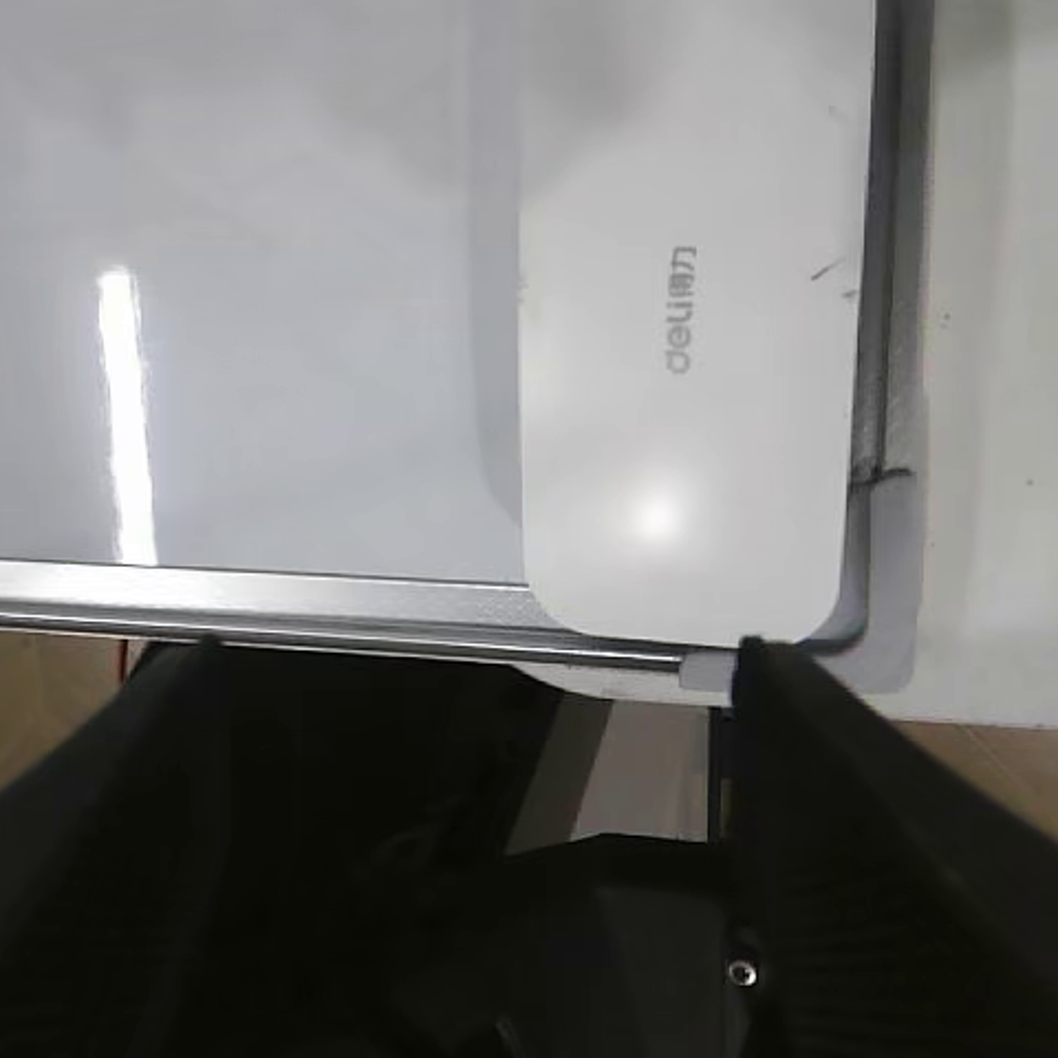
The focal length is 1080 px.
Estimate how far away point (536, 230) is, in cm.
20.0
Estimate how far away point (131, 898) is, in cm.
9.1
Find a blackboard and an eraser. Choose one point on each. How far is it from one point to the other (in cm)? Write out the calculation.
Blackboard: pixel (212, 287), depth ≈ 25.4 cm
Eraser: pixel (697, 397), depth ≈ 19.8 cm
Gap across the image ≈ 10.7 cm
Depth gap = 25.4 - 19.8 = 5.6 cm
Distance = √(gap across the image² + depth gap²) = √(10.7² + 5.6²) = 12.1 cm
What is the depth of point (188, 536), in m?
0.269
